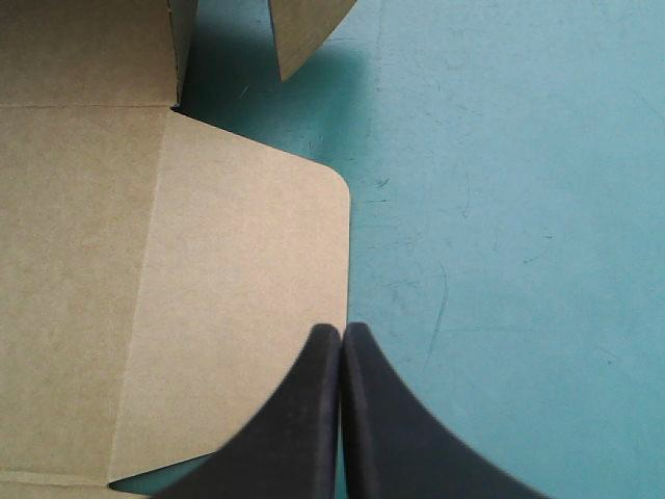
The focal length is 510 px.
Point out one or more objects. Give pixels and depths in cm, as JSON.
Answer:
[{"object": "cover", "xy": [265, 260], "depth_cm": 25.8}]

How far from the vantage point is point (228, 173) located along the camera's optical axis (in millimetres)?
280

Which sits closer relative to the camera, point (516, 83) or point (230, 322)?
point (230, 322)

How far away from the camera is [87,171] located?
27.7 cm

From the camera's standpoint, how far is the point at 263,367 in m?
0.23

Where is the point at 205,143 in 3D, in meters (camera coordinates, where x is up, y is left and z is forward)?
(0.045, 0.070, 0.287)

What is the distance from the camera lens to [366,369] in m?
0.10

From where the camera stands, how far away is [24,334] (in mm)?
240

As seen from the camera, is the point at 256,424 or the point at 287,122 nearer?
the point at 256,424

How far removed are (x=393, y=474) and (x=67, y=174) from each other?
0.27 m

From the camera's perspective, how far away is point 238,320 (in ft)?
0.80

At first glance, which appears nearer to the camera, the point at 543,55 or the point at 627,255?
the point at 627,255

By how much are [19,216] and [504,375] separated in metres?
0.25

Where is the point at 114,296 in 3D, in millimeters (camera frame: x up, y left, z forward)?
(-35, 105, 250)

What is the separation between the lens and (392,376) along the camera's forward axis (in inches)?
3.67

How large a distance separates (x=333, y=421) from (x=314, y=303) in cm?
16.5

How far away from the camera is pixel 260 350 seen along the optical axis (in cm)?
23.8

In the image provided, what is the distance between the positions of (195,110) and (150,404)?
0.529 feet
